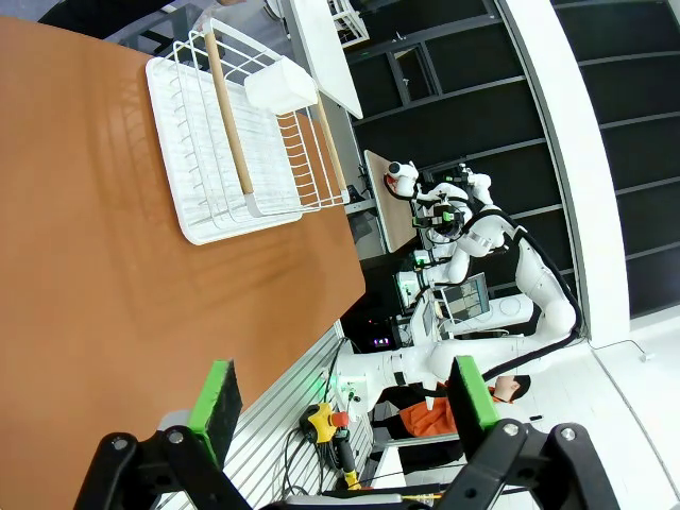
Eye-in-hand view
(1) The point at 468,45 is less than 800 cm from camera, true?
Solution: yes
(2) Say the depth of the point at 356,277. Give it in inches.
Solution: around 48.1 in
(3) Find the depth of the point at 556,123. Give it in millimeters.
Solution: around 3704 mm
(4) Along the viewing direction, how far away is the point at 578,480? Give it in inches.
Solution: around 3.3 in
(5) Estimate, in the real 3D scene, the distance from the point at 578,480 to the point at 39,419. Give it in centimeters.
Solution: around 40.1 cm
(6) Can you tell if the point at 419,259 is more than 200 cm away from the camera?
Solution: yes
